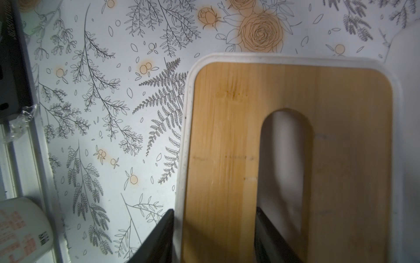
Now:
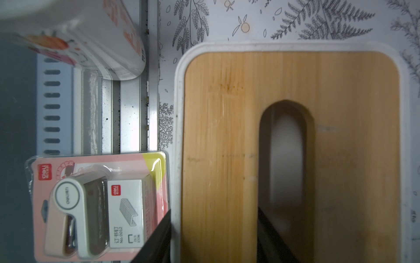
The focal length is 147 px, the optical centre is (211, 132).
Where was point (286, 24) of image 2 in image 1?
[167, 167]
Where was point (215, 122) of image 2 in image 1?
moved
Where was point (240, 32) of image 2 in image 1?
[130, 184]
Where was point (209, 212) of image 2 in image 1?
moved
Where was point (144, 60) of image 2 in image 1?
[47, 239]
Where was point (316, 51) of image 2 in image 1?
moved
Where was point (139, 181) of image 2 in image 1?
out of view
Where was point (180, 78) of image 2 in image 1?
moved
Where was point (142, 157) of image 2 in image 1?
out of view
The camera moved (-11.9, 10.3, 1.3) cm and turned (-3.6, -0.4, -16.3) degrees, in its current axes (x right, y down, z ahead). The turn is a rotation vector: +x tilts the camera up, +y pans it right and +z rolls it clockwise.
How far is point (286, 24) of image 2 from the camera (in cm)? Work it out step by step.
Same point in image 1: (167, 167)
Lens distortion: small, but non-square pixels can throw off triangulation
Depth ≈ 13.7 cm
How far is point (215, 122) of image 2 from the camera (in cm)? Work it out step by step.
Same point in image 1: it moved, so can't triangulate
Depth ≈ 8.2 cm
